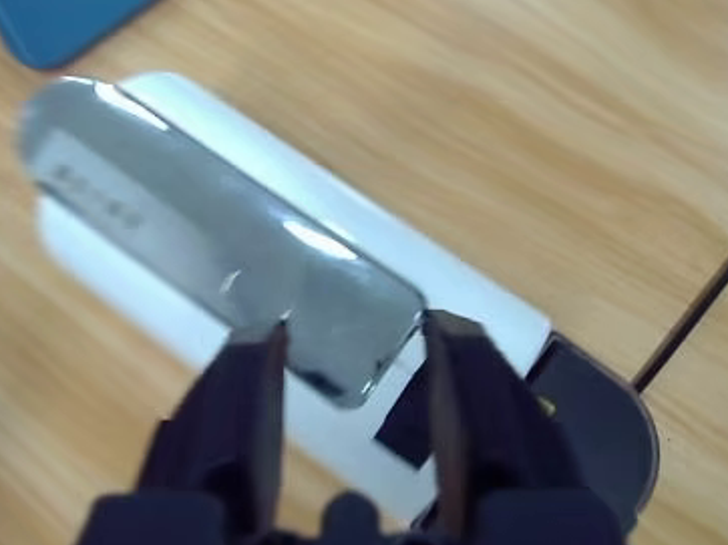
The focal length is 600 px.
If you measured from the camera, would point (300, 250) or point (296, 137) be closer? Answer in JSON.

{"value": "point (300, 250)"}

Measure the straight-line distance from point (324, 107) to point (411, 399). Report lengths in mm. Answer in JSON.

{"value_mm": 320}

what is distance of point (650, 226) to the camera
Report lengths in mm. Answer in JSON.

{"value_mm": 428}

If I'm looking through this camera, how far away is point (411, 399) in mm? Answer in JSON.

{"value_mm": 202}

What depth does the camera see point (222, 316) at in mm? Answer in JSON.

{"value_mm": 216}

